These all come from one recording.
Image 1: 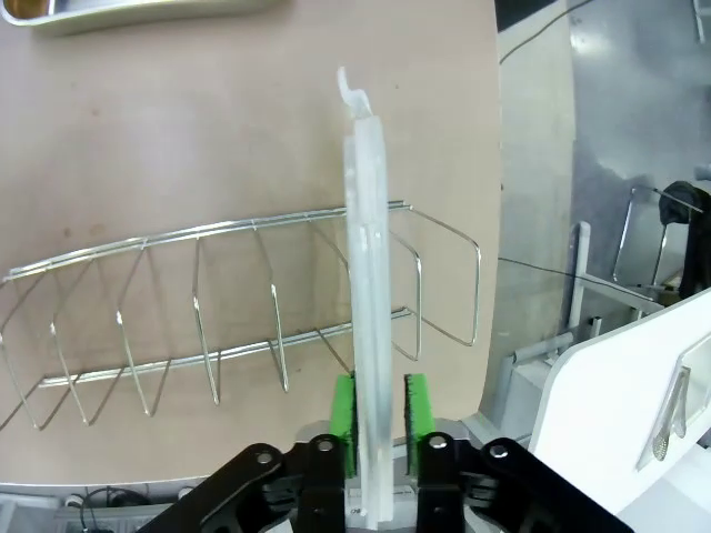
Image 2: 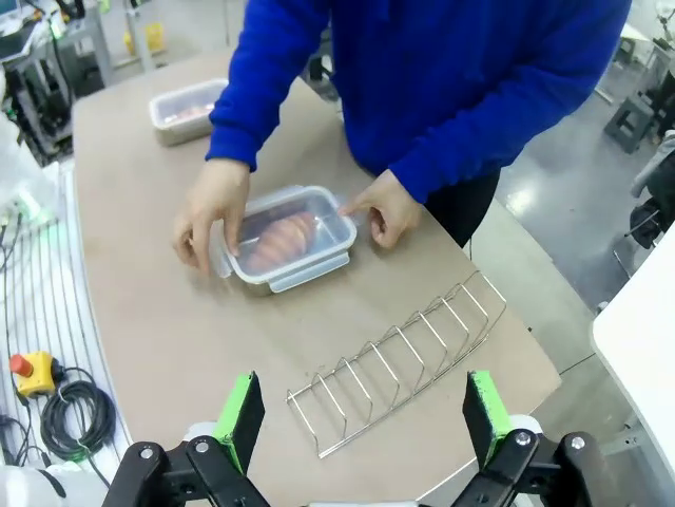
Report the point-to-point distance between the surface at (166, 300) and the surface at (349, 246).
31 centimetres

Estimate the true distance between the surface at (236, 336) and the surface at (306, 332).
10 centimetres

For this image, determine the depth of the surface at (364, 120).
63 centimetres

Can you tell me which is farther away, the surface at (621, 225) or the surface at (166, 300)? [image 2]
the surface at (621, 225)

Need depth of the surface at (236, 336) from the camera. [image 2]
54 centimetres

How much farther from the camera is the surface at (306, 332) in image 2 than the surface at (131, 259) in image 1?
29 centimetres

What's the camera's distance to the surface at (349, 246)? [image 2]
61 centimetres

